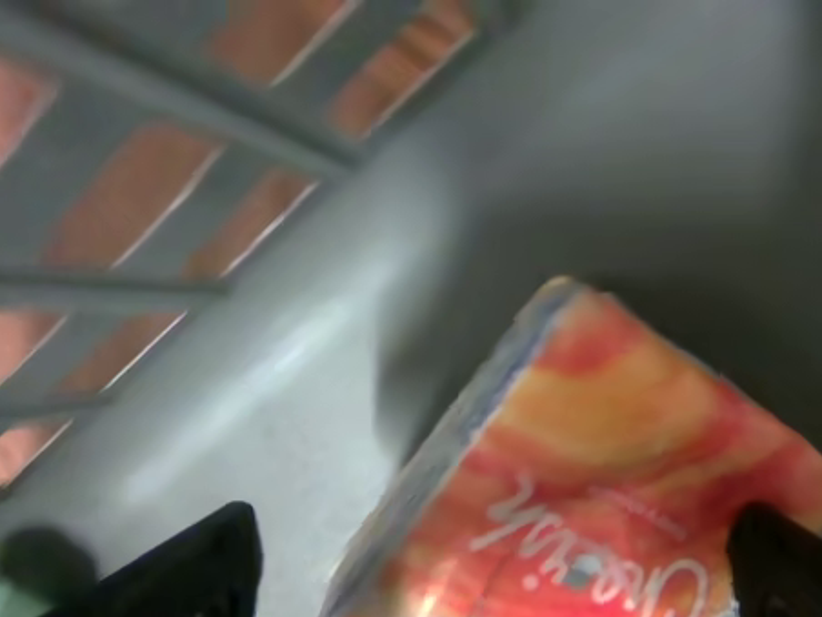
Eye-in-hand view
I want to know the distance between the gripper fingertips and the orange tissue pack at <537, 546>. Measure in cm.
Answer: The gap between the jaw tips and the orange tissue pack at <537, 546> is about 1.4 cm.
